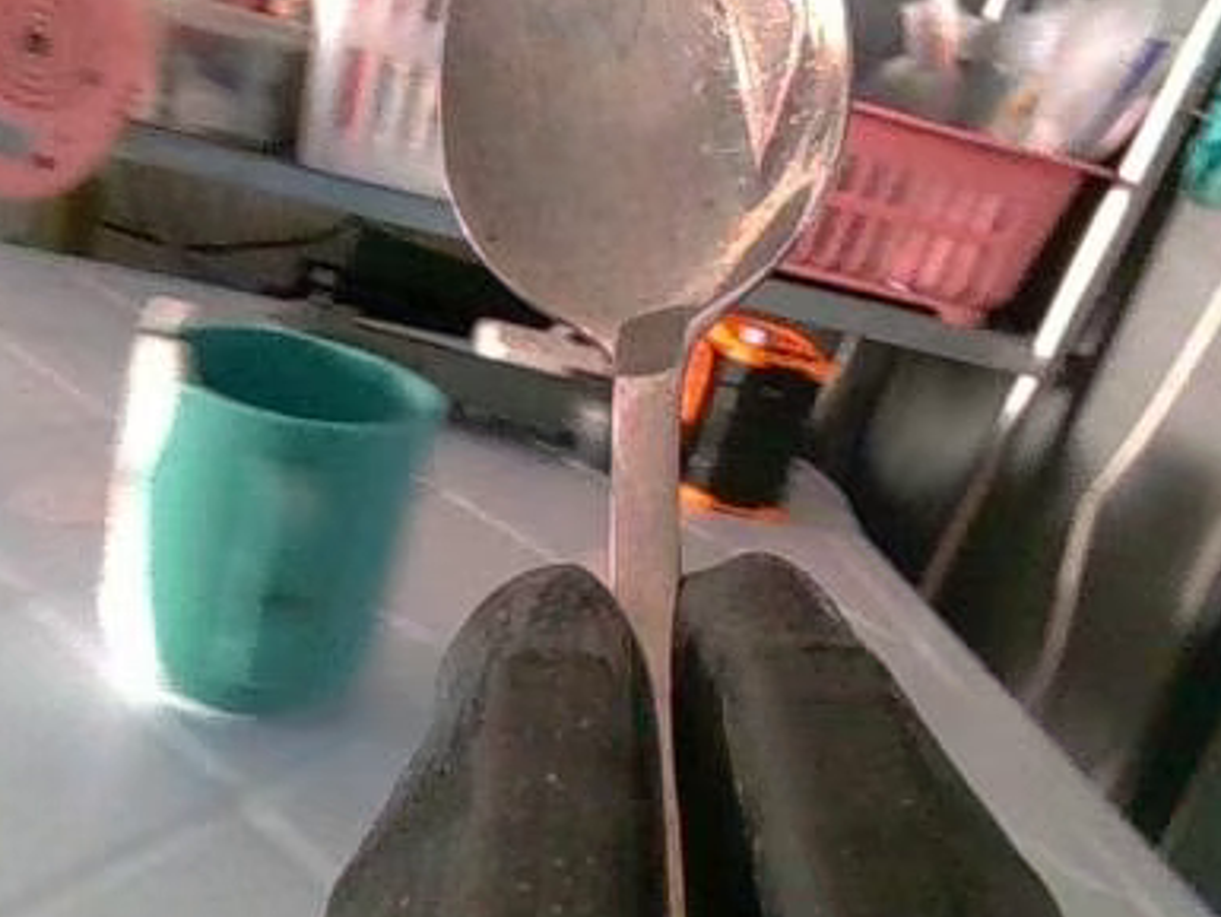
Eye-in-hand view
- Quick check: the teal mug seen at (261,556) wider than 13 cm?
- no
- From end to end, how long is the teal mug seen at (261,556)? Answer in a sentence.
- At full length, the teal mug seen at (261,556) measures close to 11.5 cm.
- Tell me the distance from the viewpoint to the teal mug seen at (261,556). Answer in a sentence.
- The distance from the camera to the teal mug seen at (261,556) is 32.3 cm.
